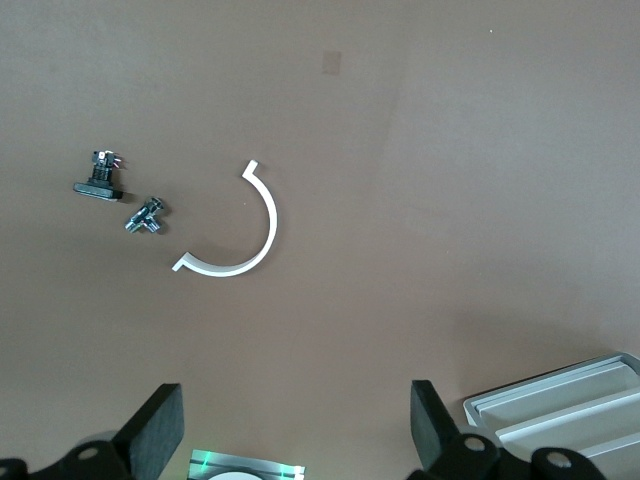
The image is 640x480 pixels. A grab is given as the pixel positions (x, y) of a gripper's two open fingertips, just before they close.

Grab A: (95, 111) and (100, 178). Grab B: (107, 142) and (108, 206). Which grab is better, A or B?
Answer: B

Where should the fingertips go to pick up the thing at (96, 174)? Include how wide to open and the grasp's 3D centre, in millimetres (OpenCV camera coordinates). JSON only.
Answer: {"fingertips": [[68, 178], [124, 179]], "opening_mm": 76, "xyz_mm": [-315, -91, 536]}

